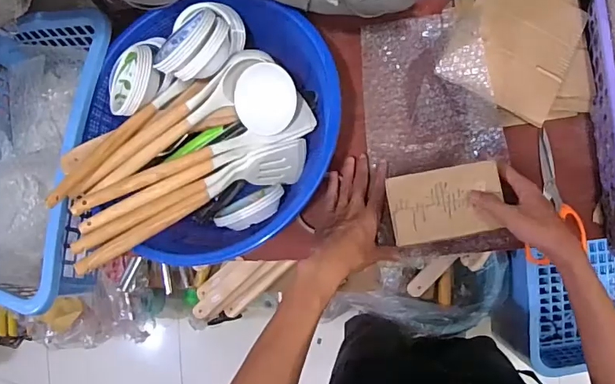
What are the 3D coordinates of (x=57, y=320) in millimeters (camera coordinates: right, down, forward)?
(-594, 309, 999)

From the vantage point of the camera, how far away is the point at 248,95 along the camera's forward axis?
59.6 centimetres

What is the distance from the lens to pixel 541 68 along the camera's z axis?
57.8 cm

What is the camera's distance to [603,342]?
40.3 cm

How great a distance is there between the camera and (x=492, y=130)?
60.0 cm

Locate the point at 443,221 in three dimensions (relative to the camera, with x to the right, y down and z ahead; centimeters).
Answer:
(15.3, 3.5, 53.7)

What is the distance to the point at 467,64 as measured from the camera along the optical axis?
57.8cm

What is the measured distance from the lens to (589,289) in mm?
429

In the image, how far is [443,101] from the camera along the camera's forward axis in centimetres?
62.8

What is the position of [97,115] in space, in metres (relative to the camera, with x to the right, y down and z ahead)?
(-0.289, -0.093, 0.608)

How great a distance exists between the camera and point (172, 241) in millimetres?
565

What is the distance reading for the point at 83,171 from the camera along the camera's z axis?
0.53m
